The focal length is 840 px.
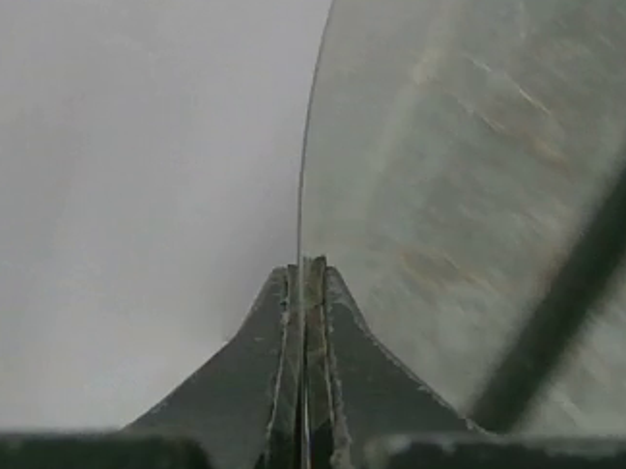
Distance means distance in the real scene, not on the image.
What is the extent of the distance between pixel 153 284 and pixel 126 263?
28 mm

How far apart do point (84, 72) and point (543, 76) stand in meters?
0.28

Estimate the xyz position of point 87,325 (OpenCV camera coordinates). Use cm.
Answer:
(-16.3, 6.5, 61.0)

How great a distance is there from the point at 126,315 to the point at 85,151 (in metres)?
0.14

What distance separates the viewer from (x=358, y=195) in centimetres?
54.6

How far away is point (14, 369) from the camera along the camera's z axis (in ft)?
1.99

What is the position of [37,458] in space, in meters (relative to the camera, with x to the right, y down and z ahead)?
(-0.011, 0.009, 0.034)

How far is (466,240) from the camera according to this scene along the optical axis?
449 mm

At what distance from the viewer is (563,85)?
1.337 ft

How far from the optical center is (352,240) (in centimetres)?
54.4

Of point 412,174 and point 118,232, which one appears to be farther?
point 118,232

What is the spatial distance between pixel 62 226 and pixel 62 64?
11.5 cm

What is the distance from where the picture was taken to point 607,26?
0.39 m

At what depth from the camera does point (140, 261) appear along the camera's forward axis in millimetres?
598

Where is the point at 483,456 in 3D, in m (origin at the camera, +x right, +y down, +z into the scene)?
(0.007, 0.009, 0.034)

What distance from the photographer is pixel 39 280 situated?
57.6 cm

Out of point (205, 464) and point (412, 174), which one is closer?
point (205, 464)

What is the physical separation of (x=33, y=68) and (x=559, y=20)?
305 millimetres

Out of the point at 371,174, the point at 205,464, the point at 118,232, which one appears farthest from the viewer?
the point at 118,232

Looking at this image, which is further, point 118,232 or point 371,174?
point 118,232

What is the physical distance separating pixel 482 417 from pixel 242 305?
0.917ft

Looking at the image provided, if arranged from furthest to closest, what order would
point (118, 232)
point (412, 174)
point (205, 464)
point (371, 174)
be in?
point (118, 232) → point (371, 174) → point (412, 174) → point (205, 464)

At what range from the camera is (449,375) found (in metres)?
0.44
